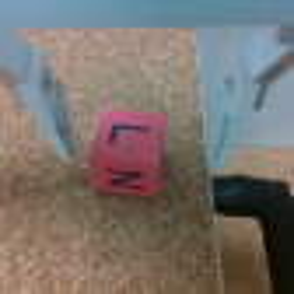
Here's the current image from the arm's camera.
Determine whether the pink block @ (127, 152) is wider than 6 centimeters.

No.

